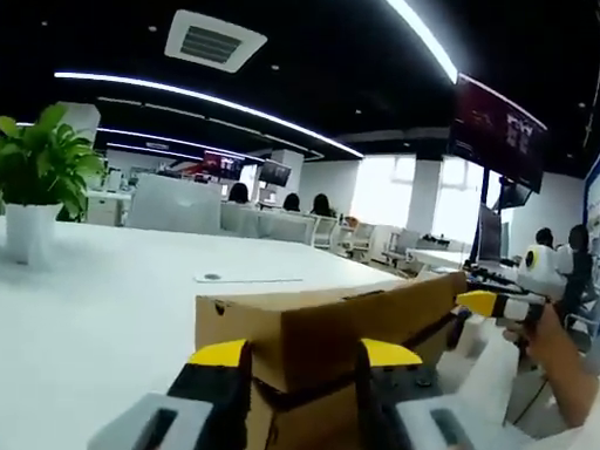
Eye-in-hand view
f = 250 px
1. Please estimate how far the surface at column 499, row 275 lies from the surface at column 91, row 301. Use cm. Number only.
109.1
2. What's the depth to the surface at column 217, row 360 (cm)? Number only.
8.7
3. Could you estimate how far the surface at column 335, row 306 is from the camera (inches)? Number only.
4.7
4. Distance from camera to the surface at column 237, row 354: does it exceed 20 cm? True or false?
False
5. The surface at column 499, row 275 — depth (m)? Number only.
0.635
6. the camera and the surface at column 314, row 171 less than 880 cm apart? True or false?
True
